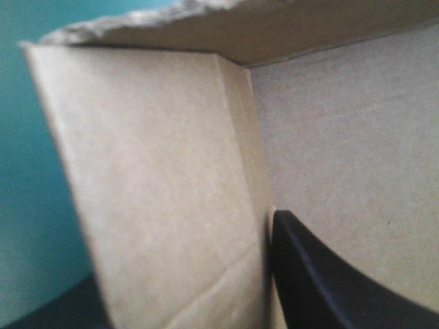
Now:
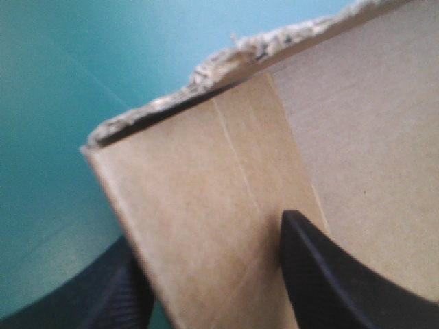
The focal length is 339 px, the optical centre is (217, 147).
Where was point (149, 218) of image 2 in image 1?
moved
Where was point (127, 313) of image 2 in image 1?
on the gripper
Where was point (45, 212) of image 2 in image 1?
hidden
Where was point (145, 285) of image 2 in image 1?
on the gripper
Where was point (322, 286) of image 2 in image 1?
on the gripper
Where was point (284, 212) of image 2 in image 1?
on the gripper
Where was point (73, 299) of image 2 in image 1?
on the gripper
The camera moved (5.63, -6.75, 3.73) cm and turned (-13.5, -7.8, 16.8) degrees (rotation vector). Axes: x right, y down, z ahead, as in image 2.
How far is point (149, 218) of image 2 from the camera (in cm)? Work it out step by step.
In image 1: it moved, so can't triangulate
Estimated depth ≈ 7.8 cm
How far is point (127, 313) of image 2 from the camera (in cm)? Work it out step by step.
In image 1: it moves with the camera, so can't triangulate
Estimated depth ≈ 8.2 cm
